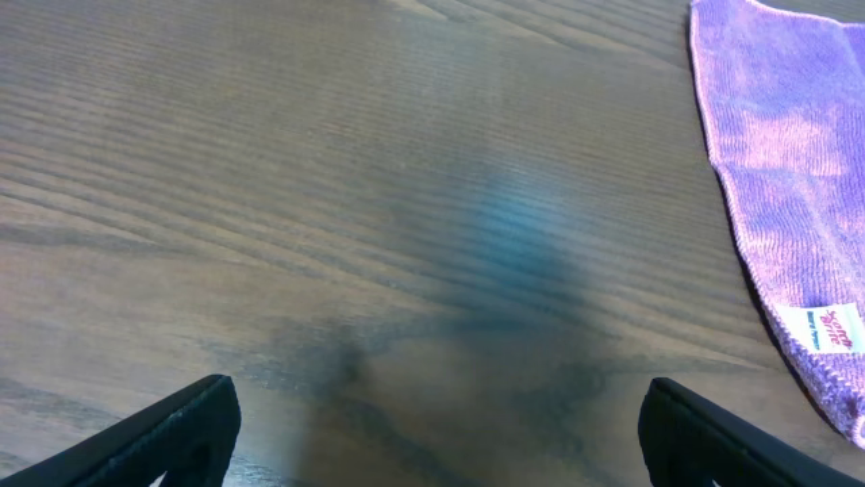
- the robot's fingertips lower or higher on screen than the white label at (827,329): lower
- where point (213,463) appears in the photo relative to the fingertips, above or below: below
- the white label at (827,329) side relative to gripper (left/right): right
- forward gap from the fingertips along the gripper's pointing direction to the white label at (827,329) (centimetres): 9
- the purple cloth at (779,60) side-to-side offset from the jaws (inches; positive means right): 9
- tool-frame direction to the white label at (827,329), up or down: down
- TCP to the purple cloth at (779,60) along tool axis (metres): 0.25
